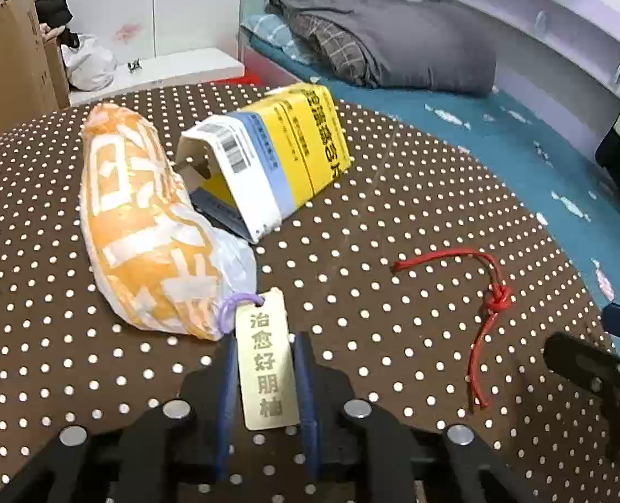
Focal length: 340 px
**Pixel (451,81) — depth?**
114.4 centimetres

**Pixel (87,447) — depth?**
5.1 centimetres

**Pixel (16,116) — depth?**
47.6 centimetres

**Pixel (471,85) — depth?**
119.9 centimetres

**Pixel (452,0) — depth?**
143.7 centimetres

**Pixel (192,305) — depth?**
12.3 centimetres

